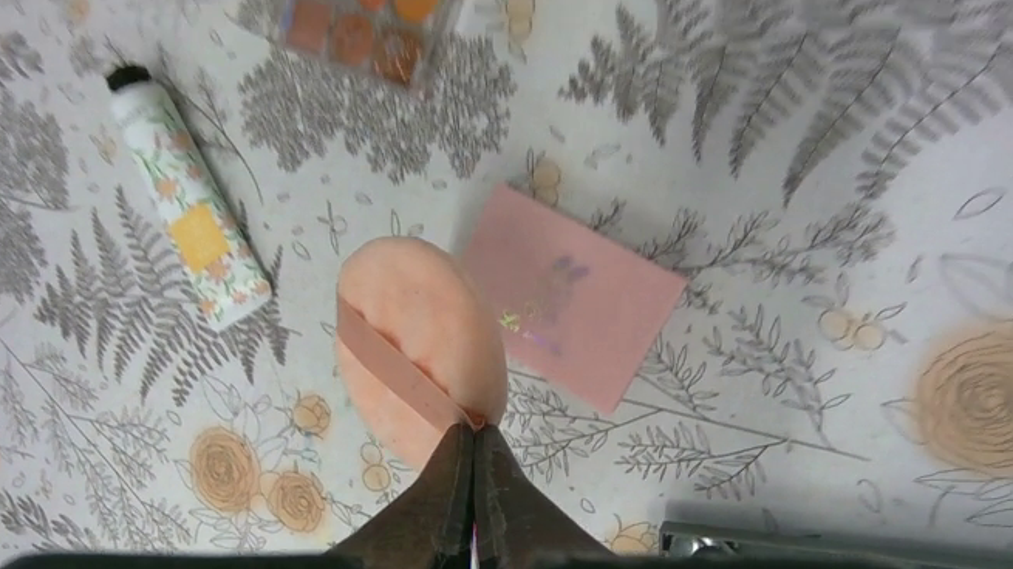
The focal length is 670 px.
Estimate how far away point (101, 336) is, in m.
0.322
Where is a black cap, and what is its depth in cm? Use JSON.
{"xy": [129, 76], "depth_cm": 27.7}
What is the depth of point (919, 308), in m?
0.196
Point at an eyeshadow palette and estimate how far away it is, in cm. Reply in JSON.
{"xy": [358, 19], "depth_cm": 24.8}
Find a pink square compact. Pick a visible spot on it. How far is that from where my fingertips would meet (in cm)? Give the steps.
Where the fingertips would meet: at (474, 441), depth ≈ 14.9 cm
Pink square compact: at (574, 297), depth ≈ 22.4 cm
Forward = object depth − fingertip depth = 22.4 − 14.9 = 7.5 cm
Right of the fingertips ≈ 3.3 cm
Down from the fingertips ≈ -3.9 cm
Total distance = √(forward² + right² + down²) = √(7.5² + 3.3² + (-3.9)²) = 9.1 cm
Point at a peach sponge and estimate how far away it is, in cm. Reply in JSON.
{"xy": [412, 344], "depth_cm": 15.0}
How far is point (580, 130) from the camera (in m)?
0.227
